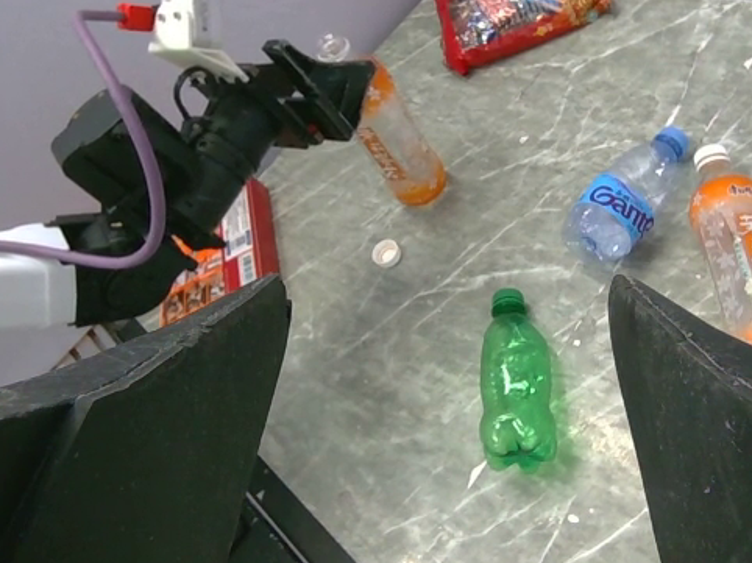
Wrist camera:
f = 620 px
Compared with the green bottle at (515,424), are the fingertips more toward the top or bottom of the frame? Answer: top
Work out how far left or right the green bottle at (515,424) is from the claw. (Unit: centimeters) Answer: right 4.1
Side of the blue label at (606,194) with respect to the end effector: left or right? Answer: right
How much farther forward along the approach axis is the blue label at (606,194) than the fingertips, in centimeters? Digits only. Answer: 27.6
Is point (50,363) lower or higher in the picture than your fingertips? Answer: lower
